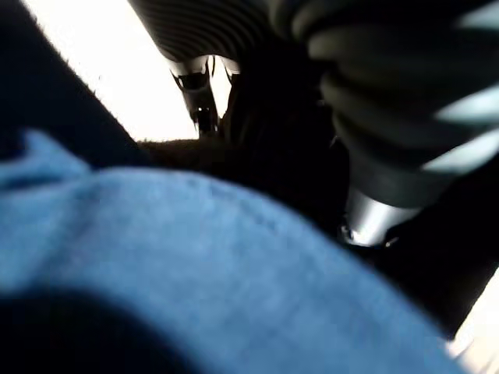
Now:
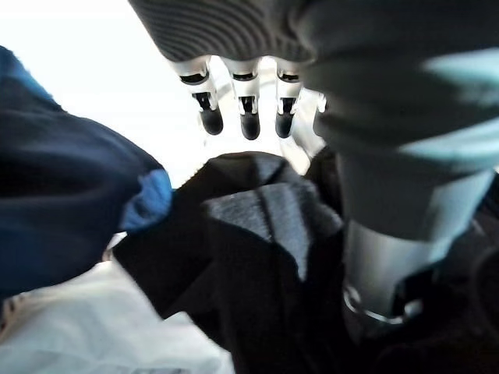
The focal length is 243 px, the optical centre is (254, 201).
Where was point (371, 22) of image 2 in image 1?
on the gripper
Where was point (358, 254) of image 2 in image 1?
on the gripper
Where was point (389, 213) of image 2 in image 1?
on the gripper
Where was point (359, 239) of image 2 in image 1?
on the gripper
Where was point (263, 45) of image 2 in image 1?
on the gripper
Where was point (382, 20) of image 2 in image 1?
on the gripper
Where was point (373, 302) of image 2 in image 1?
on the gripper
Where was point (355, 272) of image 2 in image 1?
on the gripper
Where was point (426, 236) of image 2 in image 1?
on the gripper
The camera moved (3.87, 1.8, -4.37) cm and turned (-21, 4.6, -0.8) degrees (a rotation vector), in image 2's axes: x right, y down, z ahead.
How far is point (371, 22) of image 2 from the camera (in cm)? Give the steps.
Match in image 1: it moves with the camera, so can't triangulate
Depth ≈ 4.3 cm
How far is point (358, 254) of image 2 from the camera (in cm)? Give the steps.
Match in image 1: it moves with the camera, so can't triangulate
Depth ≈ 8.1 cm
